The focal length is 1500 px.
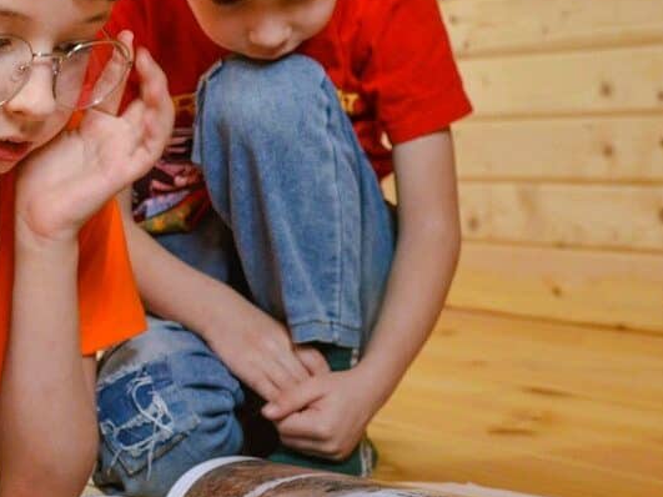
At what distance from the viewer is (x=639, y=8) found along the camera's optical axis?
2673 millimetres

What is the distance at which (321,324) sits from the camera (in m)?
1.44

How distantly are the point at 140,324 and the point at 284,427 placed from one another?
7.5 inches

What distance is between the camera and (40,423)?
3.92 feet

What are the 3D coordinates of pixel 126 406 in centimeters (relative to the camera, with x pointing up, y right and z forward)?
(-15, -19, 140)

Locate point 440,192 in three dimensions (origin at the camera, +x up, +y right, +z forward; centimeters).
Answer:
(5, 11, 149)

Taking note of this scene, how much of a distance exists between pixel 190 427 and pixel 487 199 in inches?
67.5

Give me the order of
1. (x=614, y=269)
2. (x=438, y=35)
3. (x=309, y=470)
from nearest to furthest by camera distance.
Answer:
(x=309, y=470)
(x=438, y=35)
(x=614, y=269)

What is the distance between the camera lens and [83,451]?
4.01ft

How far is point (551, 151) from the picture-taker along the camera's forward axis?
2.87 metres

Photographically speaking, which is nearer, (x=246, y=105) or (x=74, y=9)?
(x=74, y=9)

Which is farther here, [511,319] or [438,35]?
[511,319]

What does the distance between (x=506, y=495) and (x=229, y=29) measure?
0.49 m

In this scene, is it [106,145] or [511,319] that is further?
[511,319]

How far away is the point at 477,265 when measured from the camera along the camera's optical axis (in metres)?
3.05

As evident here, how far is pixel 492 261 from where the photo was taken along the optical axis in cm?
302

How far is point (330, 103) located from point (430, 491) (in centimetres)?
39

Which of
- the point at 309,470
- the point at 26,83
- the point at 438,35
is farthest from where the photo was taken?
the point at 438,35

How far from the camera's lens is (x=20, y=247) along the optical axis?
1158mm

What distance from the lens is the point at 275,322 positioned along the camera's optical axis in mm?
1479

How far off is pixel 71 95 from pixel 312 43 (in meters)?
0.44

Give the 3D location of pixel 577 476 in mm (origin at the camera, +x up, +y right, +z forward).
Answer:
(-233, 251, 1553)

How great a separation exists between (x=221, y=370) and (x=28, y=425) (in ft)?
0.92
